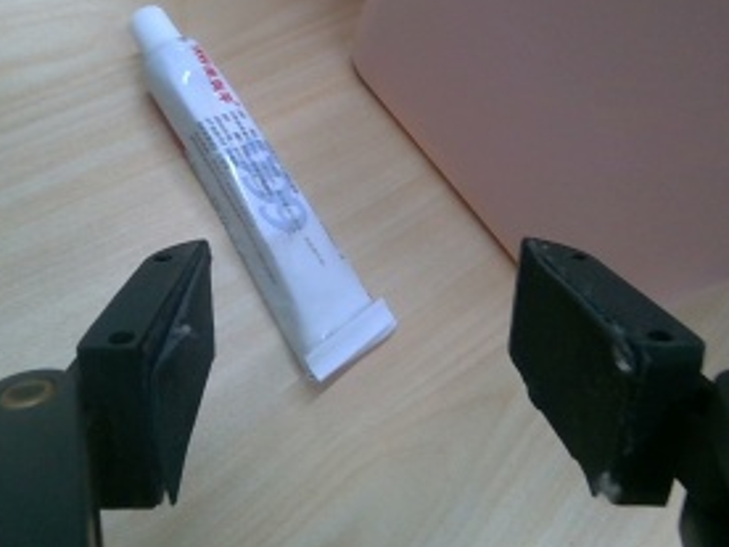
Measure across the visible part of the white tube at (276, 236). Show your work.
Actual span ≈ 12.5 cm
Edge pixels: (133, 26), (358, 355)
Span in pixels = √((358 - 133)² + (355 - 26)²) = 399 px
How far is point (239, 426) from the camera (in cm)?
15.3
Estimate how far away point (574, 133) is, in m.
0.16
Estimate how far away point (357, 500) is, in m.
0.15
